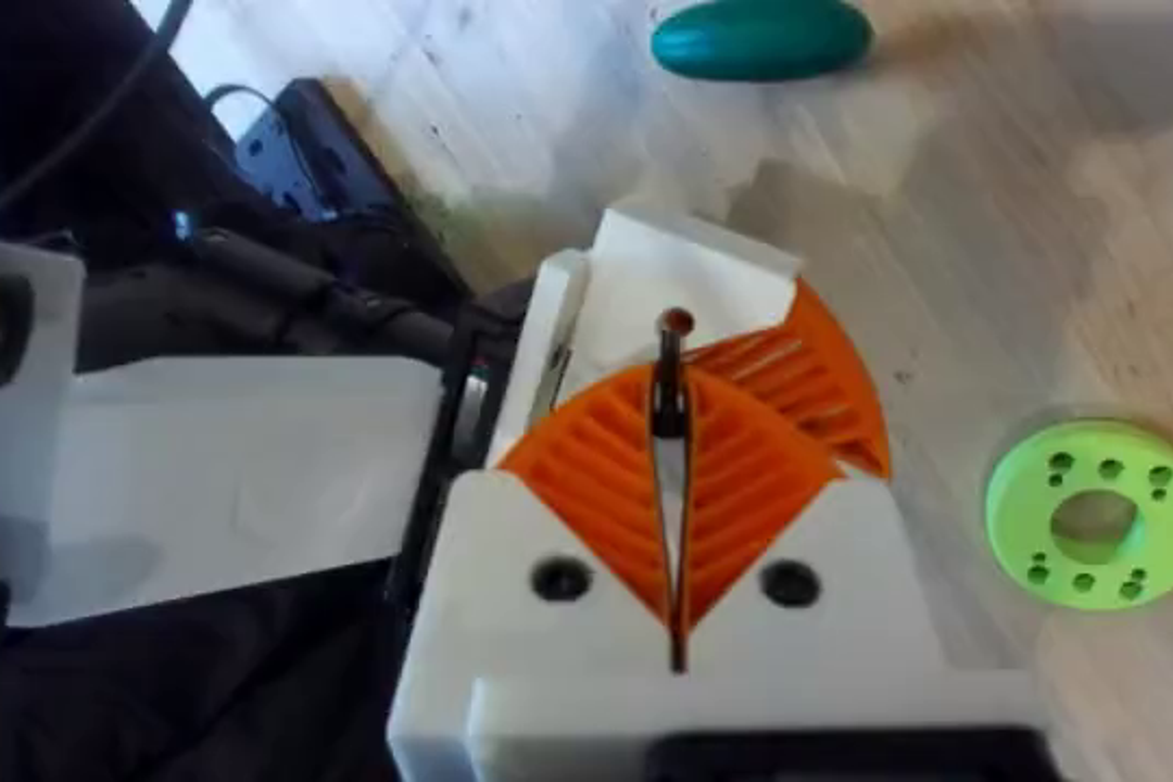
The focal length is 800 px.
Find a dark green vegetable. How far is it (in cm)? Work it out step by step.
Position in the image: (728, 40)
Endpoints: (652, 40), (869, 40)
Span in pixels = 869 - 652 = 217 px
Actual span: about 8.9 cm
Depth = focal length * actual span / span in pixels = 800 * 8.9 / 217 = 32.8 cm
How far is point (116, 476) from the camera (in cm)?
16.5
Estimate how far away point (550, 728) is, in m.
0.090
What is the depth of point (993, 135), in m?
0.331
